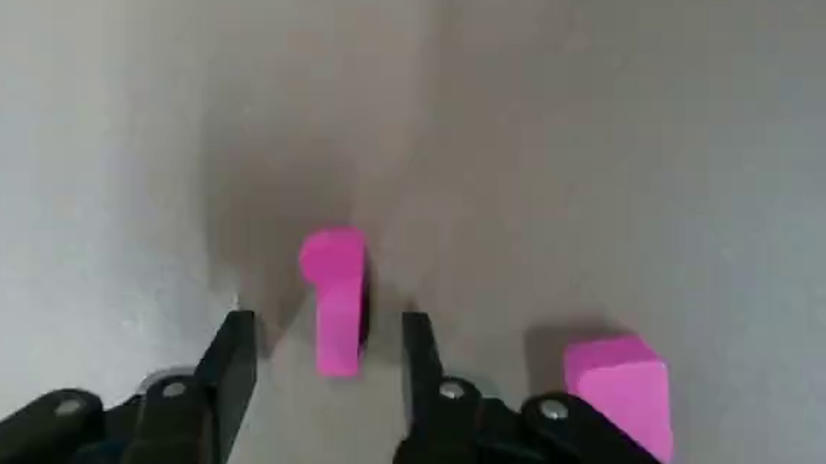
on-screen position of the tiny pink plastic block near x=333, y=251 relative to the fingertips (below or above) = Above.
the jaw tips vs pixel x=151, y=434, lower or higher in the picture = Higher.
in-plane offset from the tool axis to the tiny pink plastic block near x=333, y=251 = Right: 0.2 centimetres and up: 2.7 centimetres.
